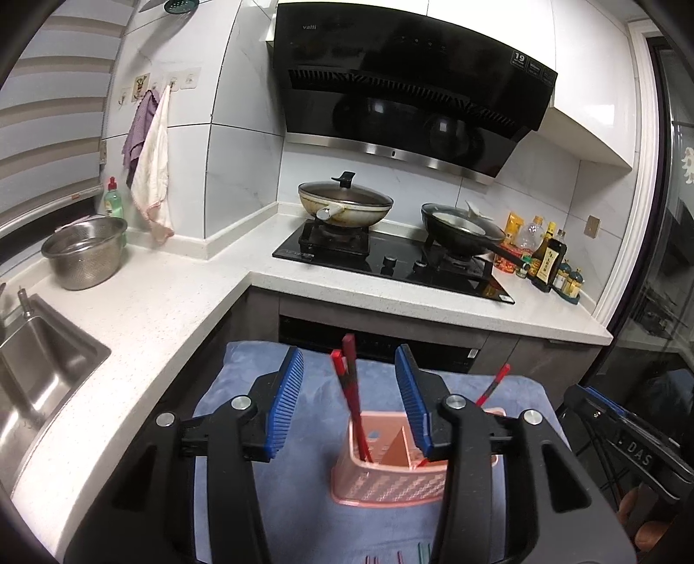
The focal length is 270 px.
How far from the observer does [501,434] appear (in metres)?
0.063

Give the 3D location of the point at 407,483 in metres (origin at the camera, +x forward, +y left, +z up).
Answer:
(0.211, -0.061, -0.206)

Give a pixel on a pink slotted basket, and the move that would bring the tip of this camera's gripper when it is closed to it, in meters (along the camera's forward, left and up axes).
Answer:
[382, 482], offset (0.079, -0.035, -0.165)

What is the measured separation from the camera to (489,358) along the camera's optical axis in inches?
28.40

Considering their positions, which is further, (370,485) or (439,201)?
(439,201)

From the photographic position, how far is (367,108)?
2.671ft

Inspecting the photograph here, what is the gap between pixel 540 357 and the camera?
27.85 inches

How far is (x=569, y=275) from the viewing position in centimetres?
88.0

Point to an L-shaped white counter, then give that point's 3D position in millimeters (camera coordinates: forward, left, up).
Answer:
(174, 295), at (479, 367, -30)

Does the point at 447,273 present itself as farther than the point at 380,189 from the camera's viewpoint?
No

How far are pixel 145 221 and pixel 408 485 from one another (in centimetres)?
86.8

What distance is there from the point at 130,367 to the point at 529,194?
4.941 feet

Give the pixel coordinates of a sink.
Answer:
(39, 369)

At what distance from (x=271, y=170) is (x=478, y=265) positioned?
89.3cm

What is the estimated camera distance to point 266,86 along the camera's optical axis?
68.8cm

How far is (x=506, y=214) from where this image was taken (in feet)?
3.516

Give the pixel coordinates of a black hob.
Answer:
(391, 260)

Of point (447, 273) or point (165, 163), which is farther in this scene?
point (447, 273)

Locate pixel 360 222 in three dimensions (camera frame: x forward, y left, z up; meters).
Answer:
(0.801, -0.038, 0.181)

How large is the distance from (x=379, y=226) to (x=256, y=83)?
0.764 meters

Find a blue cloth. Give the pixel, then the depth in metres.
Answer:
(260, 477), 0.268 metres

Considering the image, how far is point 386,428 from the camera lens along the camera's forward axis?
25.4cm

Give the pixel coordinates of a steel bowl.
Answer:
(85, 254)
